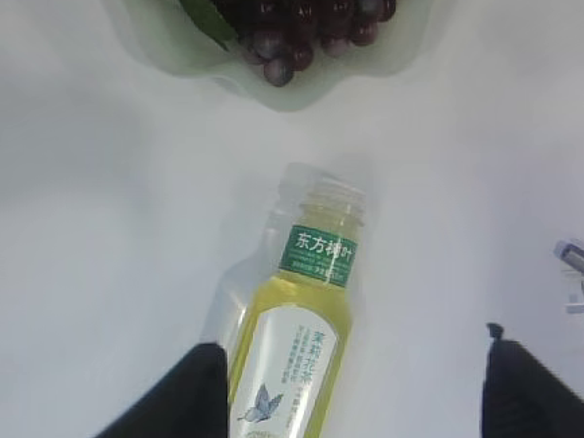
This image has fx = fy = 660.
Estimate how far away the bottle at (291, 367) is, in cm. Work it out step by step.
True size: about 5.6 cm
Edges: (234, 350), (334, 380)
Size in the image = sqrt((334 - 234)^2 + (380 - 350)^2) = 104 px
Depth = focal length * true size / size in the image = 660 * 5.6 / 104 = 35.5 cm
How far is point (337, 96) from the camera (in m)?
0.431
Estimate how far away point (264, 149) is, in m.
0.422
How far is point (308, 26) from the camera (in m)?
0.374
